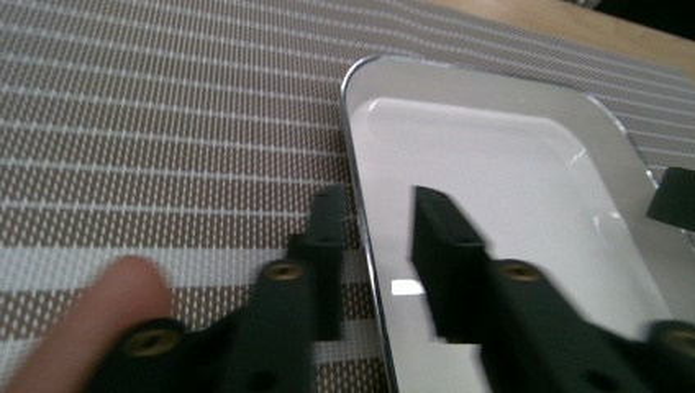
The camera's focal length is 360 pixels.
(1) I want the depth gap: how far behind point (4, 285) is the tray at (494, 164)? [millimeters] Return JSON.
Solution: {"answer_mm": 76}
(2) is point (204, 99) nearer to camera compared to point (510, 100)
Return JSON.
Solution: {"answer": true}
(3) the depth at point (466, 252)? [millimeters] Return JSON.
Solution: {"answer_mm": 75}
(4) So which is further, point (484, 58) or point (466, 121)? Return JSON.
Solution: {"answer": "point (484, 58)"}
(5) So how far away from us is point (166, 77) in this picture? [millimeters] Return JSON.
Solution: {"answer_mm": 129}
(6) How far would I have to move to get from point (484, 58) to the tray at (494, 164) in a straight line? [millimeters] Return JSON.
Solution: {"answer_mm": 74}
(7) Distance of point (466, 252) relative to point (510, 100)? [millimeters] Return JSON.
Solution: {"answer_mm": 131}
